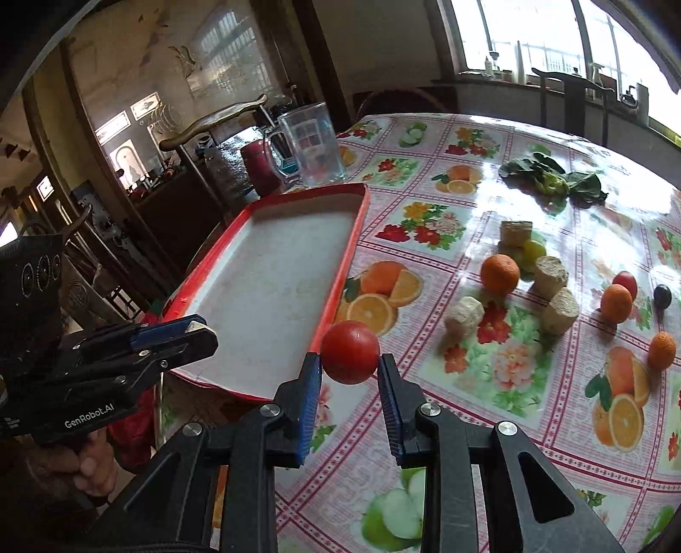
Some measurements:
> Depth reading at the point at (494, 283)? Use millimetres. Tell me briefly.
Somewhere near 193 mm.
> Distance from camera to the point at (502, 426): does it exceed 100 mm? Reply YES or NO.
NO
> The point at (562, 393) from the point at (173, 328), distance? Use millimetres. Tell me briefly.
Around 283 mm, point to point.
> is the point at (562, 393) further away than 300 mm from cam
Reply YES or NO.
NO
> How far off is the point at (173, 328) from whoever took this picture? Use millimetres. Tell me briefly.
Close to 154 mm.
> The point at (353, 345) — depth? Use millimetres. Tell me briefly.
Around 115 mm.
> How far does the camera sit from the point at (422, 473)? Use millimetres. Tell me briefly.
132 mm from the camera.
